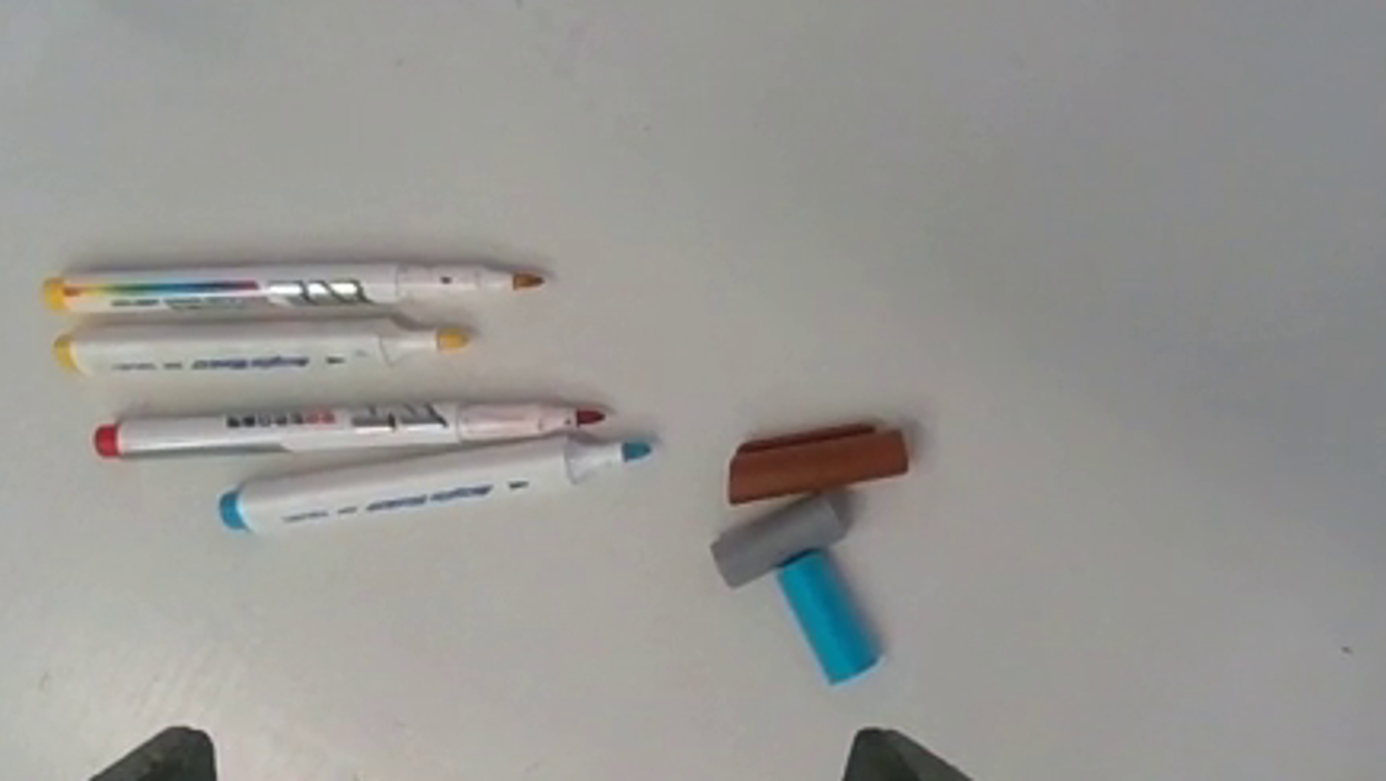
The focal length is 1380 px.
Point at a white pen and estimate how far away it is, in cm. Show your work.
Position in the image: (332, 428)
Endpoints: (96, 437), (602, 418)
Span in the image = sqrt((602 - 96)^2 + (437 - 418)^2) = 506 px
True span: about 13.5 cm
Depth = focal length * true span / span in the image = 1380 * 13.5 / 506 = 36.8 cm
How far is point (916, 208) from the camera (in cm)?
32.1
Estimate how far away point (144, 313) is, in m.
0.367
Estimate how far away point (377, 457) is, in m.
0.351
